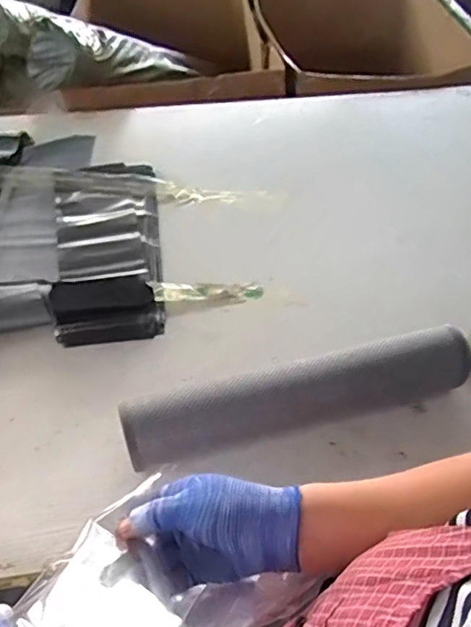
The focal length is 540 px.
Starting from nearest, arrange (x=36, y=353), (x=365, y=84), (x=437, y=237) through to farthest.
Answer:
(x=36, y=353), (x=437, y=237), (x=365, y=84)

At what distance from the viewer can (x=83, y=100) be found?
1669 millimetres

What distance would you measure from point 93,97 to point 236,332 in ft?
3.309

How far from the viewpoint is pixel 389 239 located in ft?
4.138

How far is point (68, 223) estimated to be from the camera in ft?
3.907

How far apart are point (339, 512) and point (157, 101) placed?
1.550 metres

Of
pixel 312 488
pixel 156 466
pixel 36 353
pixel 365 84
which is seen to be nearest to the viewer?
pixel 312 488

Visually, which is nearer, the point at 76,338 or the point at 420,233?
the point at 76,338

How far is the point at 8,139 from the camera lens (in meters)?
1.435

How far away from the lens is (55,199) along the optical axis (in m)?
1.256

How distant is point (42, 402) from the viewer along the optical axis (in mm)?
856

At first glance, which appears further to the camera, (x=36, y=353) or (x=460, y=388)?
(x=36, y=353)

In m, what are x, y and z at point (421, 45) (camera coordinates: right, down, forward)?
(0.809, -1.138, 2.465)

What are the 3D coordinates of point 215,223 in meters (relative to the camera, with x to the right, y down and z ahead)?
(-0.037, -0.179, 1.169)

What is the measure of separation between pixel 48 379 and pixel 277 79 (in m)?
1.261

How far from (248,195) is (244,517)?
0.886m

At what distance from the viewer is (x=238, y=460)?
71.4 cm

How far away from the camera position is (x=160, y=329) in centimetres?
97.1

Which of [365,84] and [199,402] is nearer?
[199,402]

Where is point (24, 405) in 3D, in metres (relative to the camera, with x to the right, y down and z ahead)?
(-0.319, 0.145, 0.850)

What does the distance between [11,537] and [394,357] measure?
0.572 metres

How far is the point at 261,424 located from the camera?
0.722 meters

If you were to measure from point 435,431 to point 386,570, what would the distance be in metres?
0.522
